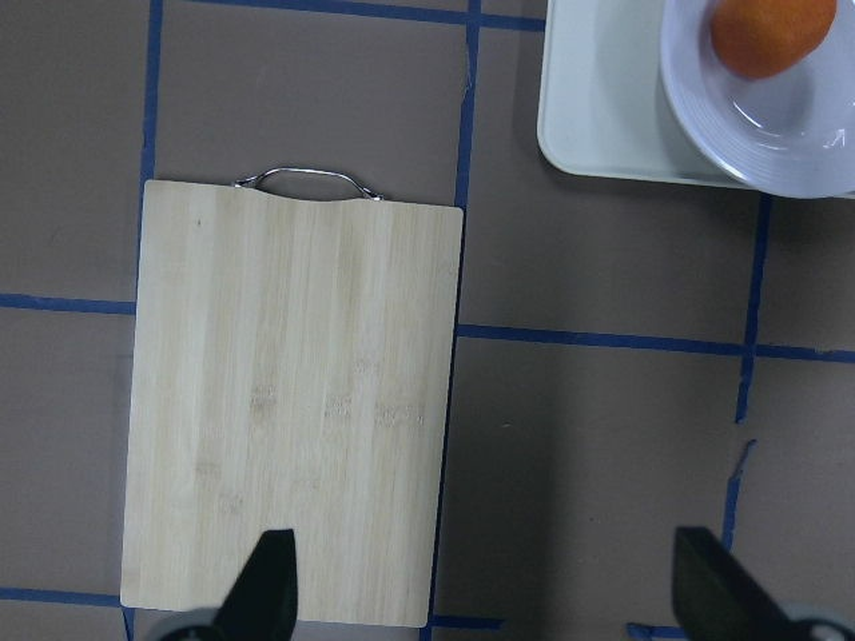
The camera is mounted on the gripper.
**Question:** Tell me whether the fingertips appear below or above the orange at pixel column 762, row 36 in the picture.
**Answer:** below

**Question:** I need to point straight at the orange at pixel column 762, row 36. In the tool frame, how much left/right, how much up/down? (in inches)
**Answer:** right: 8.6, then up: 9.0

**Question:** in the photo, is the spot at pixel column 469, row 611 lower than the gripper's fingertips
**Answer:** yes

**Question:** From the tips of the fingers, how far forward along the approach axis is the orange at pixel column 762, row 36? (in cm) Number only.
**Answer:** 29.5

